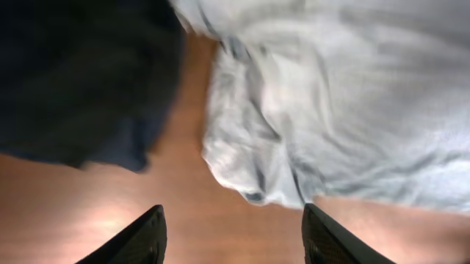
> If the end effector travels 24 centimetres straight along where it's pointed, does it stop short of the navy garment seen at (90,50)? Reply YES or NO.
NO
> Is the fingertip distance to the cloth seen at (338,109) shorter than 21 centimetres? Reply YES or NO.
NO
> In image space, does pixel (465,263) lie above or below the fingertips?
below
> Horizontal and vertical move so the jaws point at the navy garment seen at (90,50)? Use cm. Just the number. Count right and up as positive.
(-15.0, 4.0)
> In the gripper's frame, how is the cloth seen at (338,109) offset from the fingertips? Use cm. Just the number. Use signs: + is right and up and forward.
(15.1, -5.1, 25.7)
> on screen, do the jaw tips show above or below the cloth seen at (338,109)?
below
